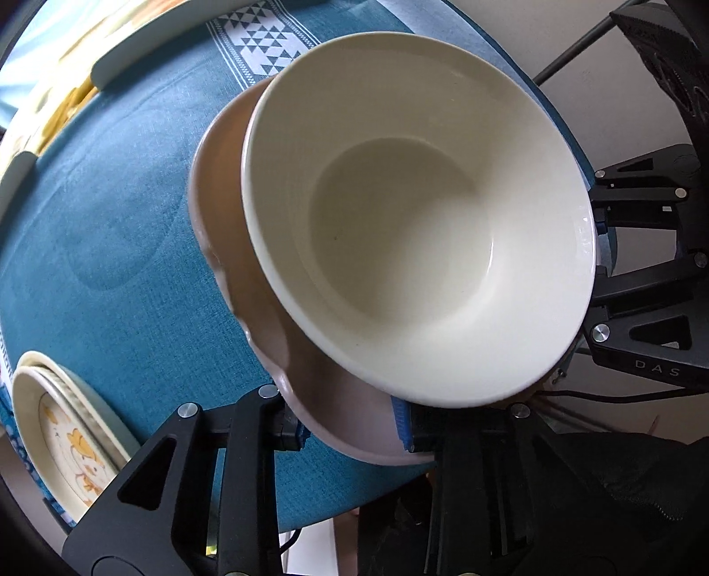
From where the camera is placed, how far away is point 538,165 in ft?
0.31

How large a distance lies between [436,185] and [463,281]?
0.146 feet

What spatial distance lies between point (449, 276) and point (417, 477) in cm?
15.4

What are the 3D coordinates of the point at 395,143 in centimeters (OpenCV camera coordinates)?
(1.8, -5.8, 11.3)

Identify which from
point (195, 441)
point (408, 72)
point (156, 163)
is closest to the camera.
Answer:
point (195, 441)

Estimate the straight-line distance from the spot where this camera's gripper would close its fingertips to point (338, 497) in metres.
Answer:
0.13

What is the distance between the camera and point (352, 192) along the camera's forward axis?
0.11 metres

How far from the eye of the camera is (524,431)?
5.6 cm

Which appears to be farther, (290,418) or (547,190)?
(547,190)

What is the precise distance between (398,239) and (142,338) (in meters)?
0.19

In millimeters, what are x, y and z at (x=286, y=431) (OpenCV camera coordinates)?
(-20, 46, 67)

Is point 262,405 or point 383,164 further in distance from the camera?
point 383,164

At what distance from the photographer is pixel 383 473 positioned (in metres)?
0.15

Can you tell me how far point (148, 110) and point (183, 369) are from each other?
216mm

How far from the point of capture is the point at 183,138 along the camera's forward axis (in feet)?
0.52

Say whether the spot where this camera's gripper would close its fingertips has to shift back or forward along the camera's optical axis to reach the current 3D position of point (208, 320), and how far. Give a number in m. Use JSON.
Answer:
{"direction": "forward", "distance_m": 0.026}

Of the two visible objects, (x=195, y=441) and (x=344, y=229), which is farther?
(x=344, y=229)

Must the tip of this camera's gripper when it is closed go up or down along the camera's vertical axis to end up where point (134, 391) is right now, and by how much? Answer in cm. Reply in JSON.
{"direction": "down", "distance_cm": 5.7}

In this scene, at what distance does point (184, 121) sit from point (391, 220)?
18.4 cm

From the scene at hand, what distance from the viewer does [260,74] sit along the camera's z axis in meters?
0.17

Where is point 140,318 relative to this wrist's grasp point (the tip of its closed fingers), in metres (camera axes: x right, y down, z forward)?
(-0.155, -0.001, 0.021)

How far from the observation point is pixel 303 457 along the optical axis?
0.493 ft

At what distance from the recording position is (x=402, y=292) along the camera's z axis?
113mm

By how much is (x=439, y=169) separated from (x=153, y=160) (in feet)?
0.67

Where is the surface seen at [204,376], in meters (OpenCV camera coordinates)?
(-0.100, 0.069, 0.152)

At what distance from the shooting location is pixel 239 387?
0.15 metres

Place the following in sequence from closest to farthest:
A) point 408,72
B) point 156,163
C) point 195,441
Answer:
point 195,441 < point 408,72 < point 156,163
